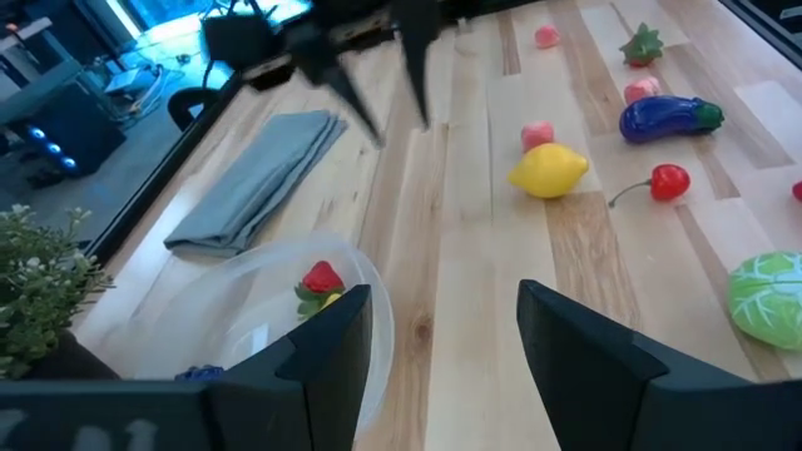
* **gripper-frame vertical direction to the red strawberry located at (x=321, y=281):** down
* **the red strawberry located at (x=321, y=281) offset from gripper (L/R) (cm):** 7 left
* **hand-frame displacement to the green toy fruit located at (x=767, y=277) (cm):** 18 right, then 4 down, then 9 forward
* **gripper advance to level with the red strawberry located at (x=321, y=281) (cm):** 18
